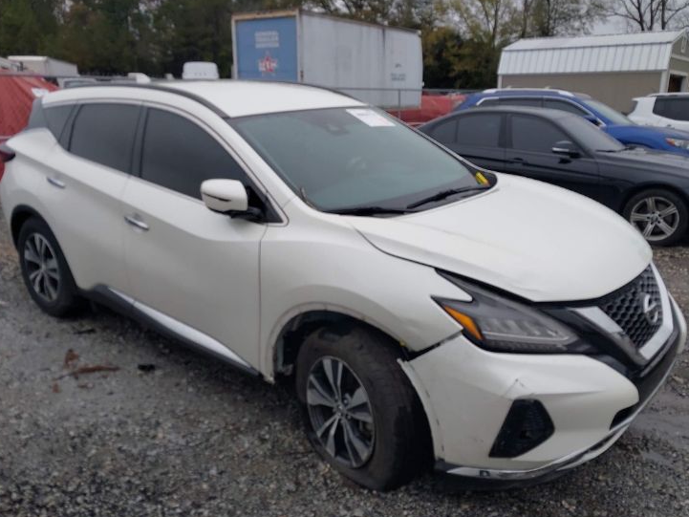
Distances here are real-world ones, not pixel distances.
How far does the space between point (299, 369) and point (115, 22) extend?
234 feet

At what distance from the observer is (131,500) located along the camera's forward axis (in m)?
2.96

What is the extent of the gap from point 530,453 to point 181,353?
2.59 meters

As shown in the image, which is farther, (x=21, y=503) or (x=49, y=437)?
(x=49, y=437)

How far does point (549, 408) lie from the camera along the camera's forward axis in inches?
98.2

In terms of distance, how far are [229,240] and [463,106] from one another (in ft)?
31.3

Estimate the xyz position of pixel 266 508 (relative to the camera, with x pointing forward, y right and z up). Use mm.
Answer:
(2920, -338, -1080)

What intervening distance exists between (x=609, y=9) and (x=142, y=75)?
50.9 meters

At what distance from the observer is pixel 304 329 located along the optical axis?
313cm

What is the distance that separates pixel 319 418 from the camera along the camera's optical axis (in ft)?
10.3

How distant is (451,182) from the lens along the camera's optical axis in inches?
149

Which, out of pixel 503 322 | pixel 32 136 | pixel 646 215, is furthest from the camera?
pixel 646 215

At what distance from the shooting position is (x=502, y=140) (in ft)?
26.9

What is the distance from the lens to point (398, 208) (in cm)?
323

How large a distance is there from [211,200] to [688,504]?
99.0 inches

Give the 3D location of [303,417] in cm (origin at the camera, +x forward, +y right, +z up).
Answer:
(324, -20, -76)

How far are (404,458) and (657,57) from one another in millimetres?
26470

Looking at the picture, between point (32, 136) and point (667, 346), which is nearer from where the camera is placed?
point (667, 346)

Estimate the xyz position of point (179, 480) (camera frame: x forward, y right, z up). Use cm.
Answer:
(311, -76, -102)

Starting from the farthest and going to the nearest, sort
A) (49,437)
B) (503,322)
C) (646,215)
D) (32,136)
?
(646,215), (32,136), (49,437), (503,322)

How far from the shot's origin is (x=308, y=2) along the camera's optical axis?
5784 centimetres

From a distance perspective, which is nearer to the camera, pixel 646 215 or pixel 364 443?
pixel 364 443

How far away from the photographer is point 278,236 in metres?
3.12
